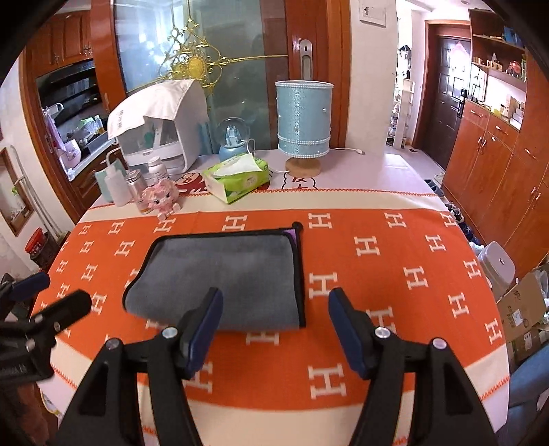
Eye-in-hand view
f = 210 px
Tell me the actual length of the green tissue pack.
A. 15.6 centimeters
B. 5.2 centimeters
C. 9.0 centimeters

A

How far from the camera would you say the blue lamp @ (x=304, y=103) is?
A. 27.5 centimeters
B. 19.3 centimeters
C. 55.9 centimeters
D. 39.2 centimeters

D

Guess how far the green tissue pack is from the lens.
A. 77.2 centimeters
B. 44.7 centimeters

B

